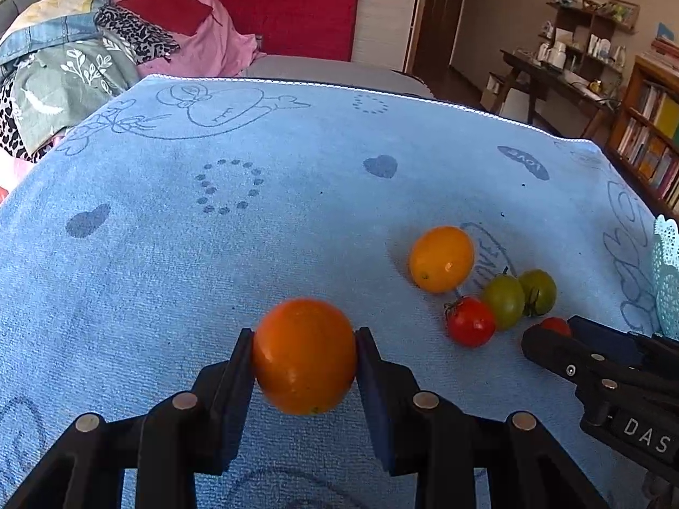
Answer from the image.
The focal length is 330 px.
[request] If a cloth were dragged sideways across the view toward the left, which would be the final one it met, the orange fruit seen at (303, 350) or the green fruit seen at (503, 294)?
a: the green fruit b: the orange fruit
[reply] b: the orange fruit
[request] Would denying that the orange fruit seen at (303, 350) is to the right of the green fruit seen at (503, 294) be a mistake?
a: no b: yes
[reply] a: no
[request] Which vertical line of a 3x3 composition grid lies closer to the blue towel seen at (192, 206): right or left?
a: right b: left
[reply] b: left
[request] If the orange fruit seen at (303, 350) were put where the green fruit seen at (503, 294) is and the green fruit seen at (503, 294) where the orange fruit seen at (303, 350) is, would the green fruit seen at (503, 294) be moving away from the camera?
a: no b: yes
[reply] a: no
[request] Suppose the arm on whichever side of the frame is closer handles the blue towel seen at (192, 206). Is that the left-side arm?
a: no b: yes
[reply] b: yes
